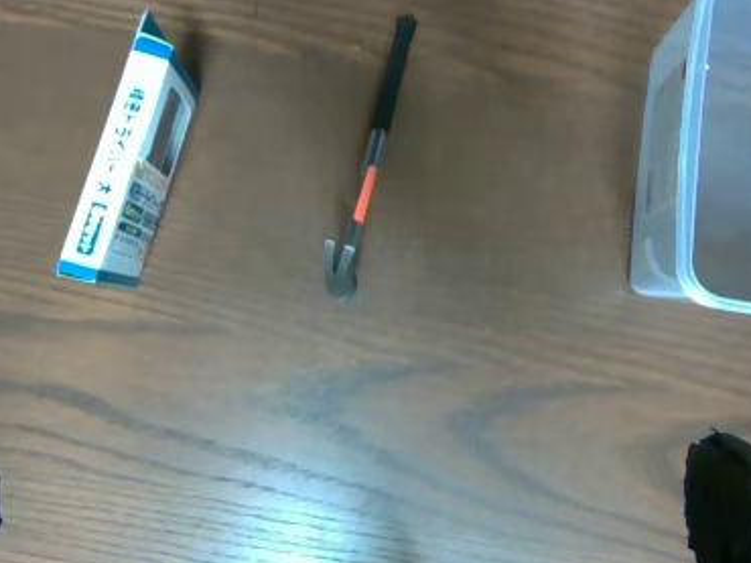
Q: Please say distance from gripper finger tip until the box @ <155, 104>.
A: 29 centimetres.
